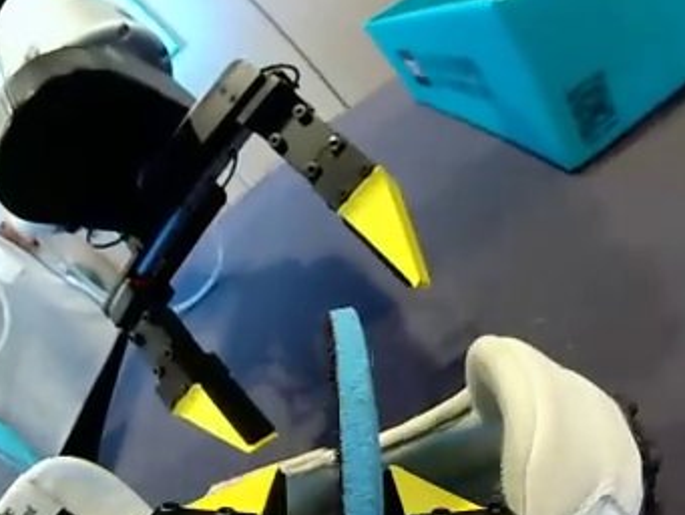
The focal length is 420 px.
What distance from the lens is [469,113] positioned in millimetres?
416

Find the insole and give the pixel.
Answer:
(354, 403)

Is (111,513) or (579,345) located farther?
(579,345)

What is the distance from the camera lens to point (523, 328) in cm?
22.6

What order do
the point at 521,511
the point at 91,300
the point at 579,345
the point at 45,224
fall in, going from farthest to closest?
the point at 91,300
the point at 579,345
the point at 45,224
the point at 521,511

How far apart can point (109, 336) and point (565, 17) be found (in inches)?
36.21

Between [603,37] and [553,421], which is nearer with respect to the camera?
[553,421]

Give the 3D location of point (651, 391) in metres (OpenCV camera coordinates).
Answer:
(0.145, 0.056, 0.151)

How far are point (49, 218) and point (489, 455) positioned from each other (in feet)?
0.612

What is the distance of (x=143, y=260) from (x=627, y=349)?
9.33 inches

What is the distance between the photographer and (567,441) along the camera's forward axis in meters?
0.077

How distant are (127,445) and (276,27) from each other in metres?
1.662

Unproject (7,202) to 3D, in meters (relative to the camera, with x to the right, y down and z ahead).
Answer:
(-0.120, -0.025, 0.117)

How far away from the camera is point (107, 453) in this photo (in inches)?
18.09

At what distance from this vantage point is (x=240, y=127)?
15.6 centimetres

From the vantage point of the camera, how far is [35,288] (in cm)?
68.3

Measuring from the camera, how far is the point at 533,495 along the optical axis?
0.233ft

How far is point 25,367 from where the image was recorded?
610 millimetres
